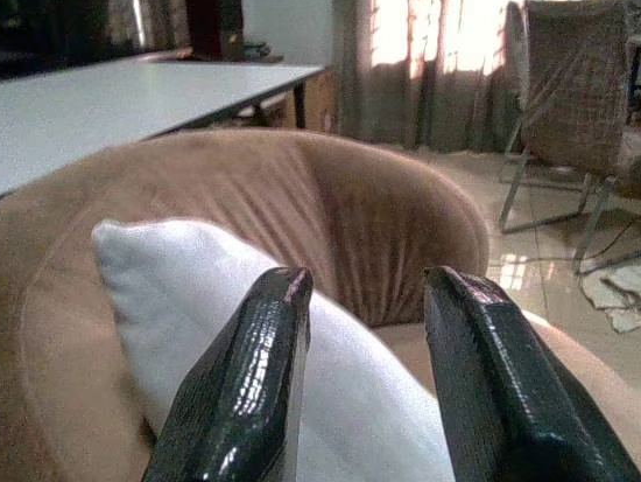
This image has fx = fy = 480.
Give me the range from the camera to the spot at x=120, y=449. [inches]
11.4 inches.
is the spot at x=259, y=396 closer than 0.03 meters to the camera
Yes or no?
No.
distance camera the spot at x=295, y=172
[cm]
69.1 centimeters.
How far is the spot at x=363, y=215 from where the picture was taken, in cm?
72.4 centimeters.
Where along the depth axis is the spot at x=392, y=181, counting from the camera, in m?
0.733 meters.
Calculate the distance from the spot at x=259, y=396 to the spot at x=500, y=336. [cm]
3.6 centimeters.
